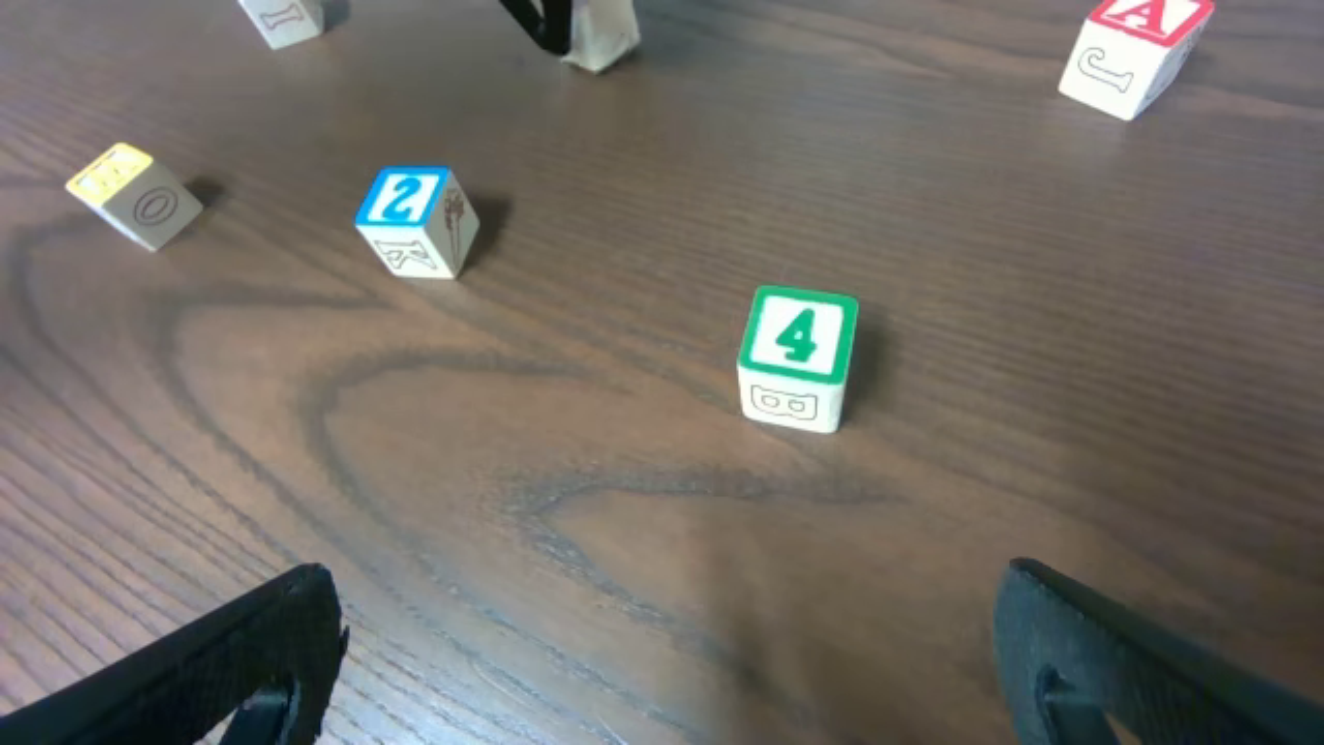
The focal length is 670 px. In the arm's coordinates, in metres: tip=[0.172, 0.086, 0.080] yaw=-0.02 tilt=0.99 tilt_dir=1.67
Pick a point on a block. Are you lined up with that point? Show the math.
Block: at (797, 344)
Spot straight below the gripper: (718, 692)
Offset right in the picture ≈ 0.028 m
Offset up in the picture ≈ 0.085 m
Picture right, in the arm's axes = (cos(yaw), sin(yaw)) = (cos(-0.02), sin(-0.02)) = (1.000, -0.020)
Picture up, in the arm's axes = (-sin(yaw), cos(yaw)) = (0.020, 1.000)
Move = offset right × picture right + offset up × picture up = 0.028 × (1.000, -0.020) + 0.085 × (0.020, 1.000) = (0.030, 0.084) m
Goal = tip + move = (0.172, 0.086) + (0.030, 0.084) = (0.202, 0.170) m
Distance to move = √(0.030² + 0.084²) = 0.089 m
Lined up (within 0.02 m)? 0.089 ≥ 0.02, so no
